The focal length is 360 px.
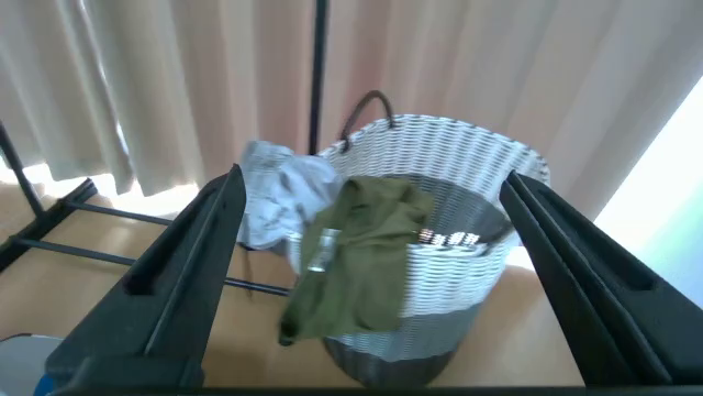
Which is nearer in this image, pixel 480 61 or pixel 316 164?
pixel 316 164

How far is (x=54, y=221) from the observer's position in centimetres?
89.9

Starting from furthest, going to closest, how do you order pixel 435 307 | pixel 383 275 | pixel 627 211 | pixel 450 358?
pixel 627 211
pixel 450 358
pixel 435 307
pixel 383 275

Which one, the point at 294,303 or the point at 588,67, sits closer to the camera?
the point at 294,303

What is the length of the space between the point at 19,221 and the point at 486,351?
3.755 ft

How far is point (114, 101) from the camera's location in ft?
2.690

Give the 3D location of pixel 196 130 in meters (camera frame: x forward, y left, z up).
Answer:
(0.873, 0.377, 0.173)

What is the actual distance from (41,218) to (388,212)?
0.926 meters

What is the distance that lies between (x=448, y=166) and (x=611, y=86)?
0.412 metres

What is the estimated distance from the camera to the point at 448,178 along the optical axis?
78.1 cm

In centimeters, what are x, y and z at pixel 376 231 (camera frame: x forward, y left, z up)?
(41.3, -3.1, -3.6)

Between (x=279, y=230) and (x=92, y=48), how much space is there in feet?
2.154

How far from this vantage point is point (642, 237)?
32.35 inches

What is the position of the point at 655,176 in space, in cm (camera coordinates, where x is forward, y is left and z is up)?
(79.2, -68.9, 5.5)

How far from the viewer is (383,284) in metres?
0.408

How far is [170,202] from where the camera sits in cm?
98.6

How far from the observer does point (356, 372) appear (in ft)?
2.257

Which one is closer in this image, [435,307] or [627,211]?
[435,307]

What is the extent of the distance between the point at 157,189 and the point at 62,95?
309 mm

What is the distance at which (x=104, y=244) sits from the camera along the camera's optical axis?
33.64 inches

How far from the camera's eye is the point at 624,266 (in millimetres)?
111

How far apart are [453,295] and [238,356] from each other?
0.467m

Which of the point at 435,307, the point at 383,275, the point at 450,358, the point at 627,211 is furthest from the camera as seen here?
the point at 627,211
